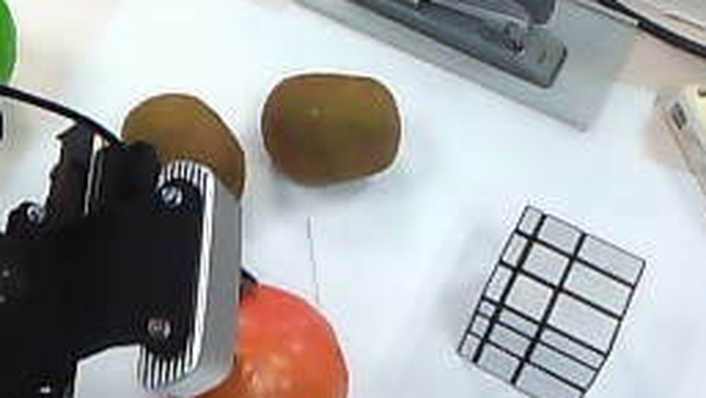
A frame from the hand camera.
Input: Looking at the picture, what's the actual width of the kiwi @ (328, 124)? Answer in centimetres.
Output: 6.9
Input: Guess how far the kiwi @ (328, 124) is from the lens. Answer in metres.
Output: 0.623
